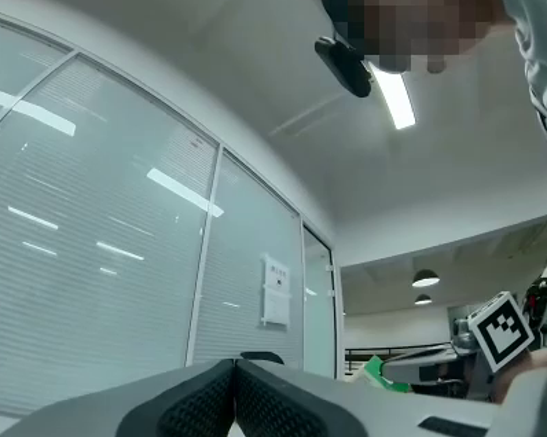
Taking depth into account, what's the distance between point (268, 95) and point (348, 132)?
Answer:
That's roughly 1.23 m.
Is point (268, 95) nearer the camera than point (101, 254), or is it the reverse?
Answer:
Point (101, 254) is nearer the lens.
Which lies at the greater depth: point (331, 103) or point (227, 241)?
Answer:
Point (331, 103), I'd say.
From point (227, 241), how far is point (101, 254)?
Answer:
Somewhere around 0.76 m.
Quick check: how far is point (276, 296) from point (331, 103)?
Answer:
It's about 2.48 m.
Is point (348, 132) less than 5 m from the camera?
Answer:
yes
